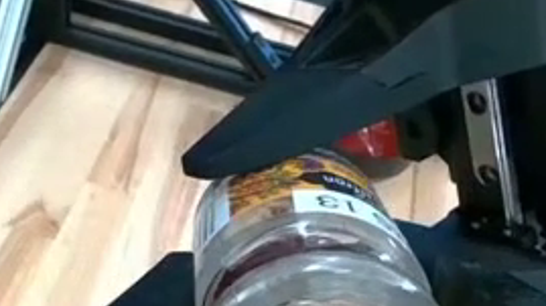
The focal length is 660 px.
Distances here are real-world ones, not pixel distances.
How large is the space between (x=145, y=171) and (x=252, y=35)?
16.2 cm

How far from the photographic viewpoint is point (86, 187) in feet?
1.757

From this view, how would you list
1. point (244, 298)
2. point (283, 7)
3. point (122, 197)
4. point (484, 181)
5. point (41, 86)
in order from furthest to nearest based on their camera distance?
point (283, 7) > point (41, 86) > point (122, 197) > point (484, 181) > point (244, 298)

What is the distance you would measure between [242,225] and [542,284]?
0.257 ft

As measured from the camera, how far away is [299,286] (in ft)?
0.304

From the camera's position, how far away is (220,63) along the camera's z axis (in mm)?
657

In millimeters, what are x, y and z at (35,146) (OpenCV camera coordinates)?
(-199, -5, 553)

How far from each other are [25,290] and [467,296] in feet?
1.401

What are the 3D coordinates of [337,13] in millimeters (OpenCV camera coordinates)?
(16, -34, 162)

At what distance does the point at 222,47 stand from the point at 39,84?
179mm

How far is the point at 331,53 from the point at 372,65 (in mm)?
21

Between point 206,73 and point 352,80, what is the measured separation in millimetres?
529

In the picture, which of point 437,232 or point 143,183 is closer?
point 437,232

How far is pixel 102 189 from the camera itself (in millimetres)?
537

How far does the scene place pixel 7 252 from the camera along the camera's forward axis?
48.1 centimetres

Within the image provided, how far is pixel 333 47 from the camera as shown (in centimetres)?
14.9

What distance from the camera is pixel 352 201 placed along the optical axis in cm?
11.2

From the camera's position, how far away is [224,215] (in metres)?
0.116

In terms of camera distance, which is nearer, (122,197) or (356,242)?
(356,242)

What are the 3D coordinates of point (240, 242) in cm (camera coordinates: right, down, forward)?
(-0.5, 1.4, 10.6)

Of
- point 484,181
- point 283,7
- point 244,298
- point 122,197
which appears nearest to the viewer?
point 244,298

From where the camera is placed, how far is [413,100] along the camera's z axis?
13.3 centimetres

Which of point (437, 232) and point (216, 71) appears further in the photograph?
point (216, 71)
